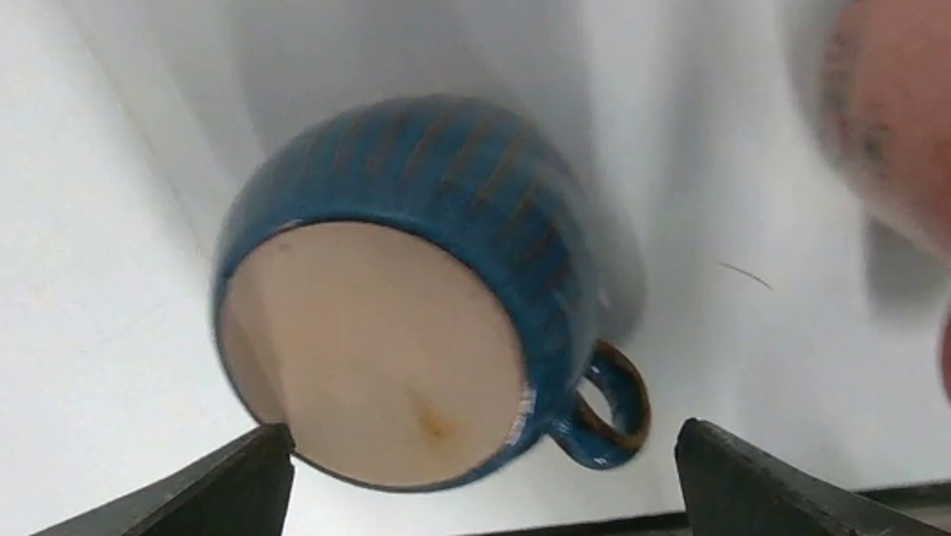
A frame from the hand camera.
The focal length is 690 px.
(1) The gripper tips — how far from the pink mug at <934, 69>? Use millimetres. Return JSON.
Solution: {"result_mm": 103}
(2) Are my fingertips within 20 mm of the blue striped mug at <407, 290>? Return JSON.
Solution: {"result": false}
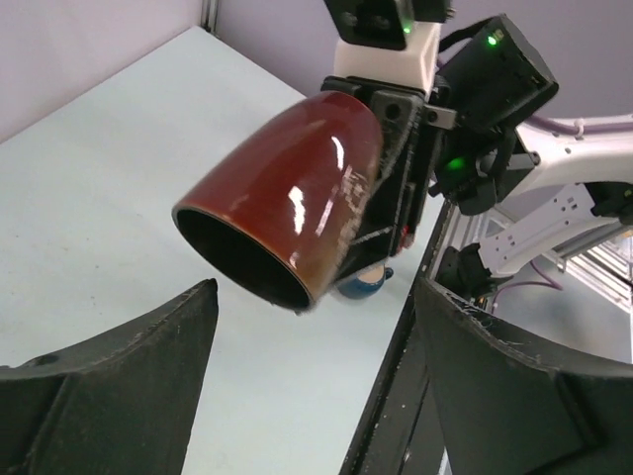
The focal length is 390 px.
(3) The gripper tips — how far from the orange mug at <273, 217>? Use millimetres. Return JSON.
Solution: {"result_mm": 33}
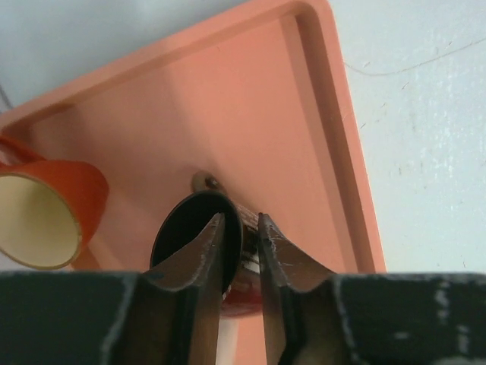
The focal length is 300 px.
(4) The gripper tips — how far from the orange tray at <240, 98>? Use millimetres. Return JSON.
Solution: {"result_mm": 82}
